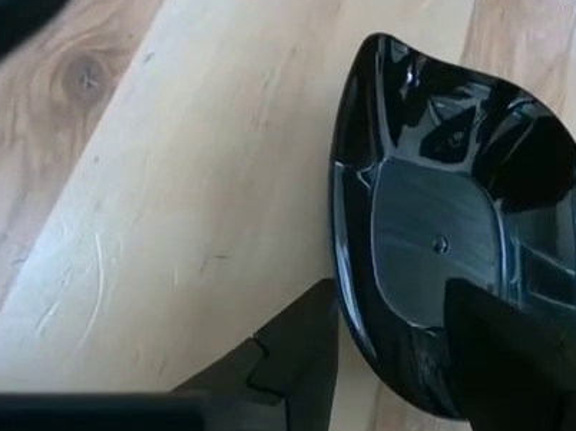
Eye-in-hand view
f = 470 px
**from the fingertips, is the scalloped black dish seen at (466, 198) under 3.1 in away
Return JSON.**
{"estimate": true}

